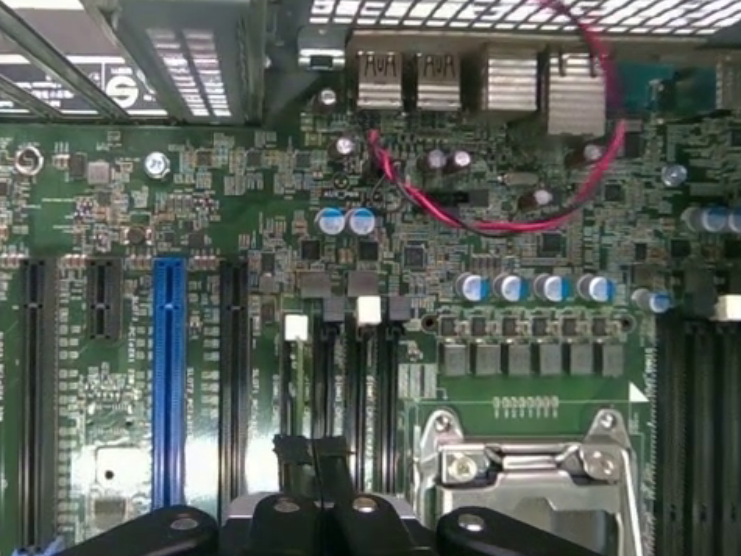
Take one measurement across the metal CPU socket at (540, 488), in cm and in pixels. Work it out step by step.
Actual span ≈ 7.4 cm
Opposite edges: (414, 488), (638, 488)
Span in pixels = 638 - 414 = 224 px
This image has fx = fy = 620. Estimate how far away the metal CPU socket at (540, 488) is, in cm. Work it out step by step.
Distance = focal length · actual span / span in pixels = 620 · 7.4 / 224 = 20.5 cm
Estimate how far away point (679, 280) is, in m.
0.20
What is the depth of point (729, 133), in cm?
20.7
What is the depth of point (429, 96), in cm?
18.7
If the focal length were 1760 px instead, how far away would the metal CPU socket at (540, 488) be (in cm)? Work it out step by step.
Distance = focal length · actual span / span in pixels = 1760 · 7.4 / 224 = 58.1 cm
